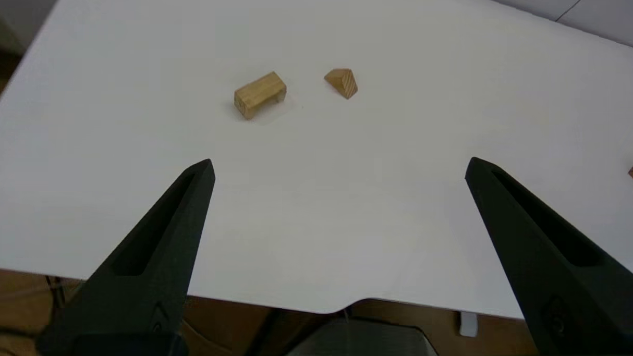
What's nearer the camera in this picture, the surface at <604, 50> or the table @ <316, 209>?
The table @ <316, 209>.

Pick the nearer of the surface at <510, 264> and the surface at <347, 109>.
The surface at <510, 264>.

Estimate how far the table @ <316, 209> lies from the surface at <510, 264> in the physical scene.
315 mm.

Say the depth of the arched building block @ <259, 94>.
411 mm.

Checking: how far is the triangular building block @ <342, 82> from the arched building block @ <259, 94>?
122 mm.

Find which of the surface at <549, 255> and the surface at <384, 167> lies farther from the camera.
The surface at <384, 167>.

Estimate how far the surface at <347, 109> lies from the surface at <384, 167> in the physical scene.
96 mm.

